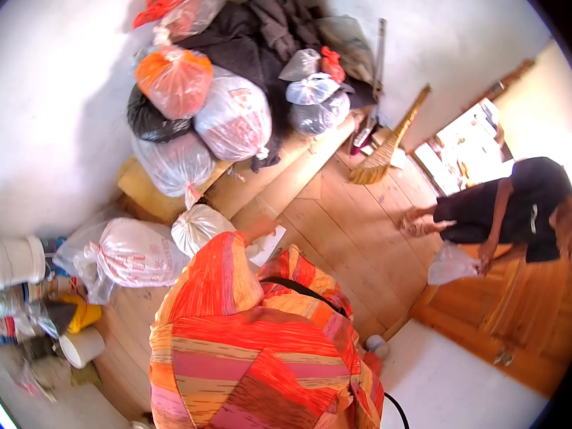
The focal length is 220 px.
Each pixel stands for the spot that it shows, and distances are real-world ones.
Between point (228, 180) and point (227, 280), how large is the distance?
959mm

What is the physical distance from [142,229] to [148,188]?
0.704 ft

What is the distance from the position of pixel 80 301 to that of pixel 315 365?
2011mm

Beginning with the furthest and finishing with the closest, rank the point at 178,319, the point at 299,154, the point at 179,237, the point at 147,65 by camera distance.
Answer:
the point at 299,154 → the point at 179,237 → the point at 147,65 → the point at 178,319

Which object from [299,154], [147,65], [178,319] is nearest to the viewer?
[178,319]

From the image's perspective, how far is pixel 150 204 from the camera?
973 mm

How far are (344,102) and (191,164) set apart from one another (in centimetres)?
72.8

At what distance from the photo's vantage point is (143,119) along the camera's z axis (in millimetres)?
620

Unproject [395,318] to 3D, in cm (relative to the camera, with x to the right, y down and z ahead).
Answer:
(79.4, 72.9, 129.5)

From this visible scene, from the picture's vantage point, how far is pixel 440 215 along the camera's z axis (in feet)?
3.362

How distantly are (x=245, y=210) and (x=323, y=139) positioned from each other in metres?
0.595

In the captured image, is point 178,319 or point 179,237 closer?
point 178,319

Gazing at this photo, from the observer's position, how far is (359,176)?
138.4 centimetres

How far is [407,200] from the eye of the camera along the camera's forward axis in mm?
1383

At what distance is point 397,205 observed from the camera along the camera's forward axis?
1376mm

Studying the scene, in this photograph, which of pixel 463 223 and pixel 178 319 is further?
pixel 463 223

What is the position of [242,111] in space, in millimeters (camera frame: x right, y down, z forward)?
(-156, -384, 740)

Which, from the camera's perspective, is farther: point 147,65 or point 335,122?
point 335,122

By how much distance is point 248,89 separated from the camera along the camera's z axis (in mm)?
747

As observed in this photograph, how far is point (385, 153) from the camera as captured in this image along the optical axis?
4.003 feet

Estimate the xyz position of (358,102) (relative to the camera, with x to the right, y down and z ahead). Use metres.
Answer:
(0.428, -0.639, 1.095)

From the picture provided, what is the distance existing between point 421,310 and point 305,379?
1.494m

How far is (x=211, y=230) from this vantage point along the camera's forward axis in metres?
0.935
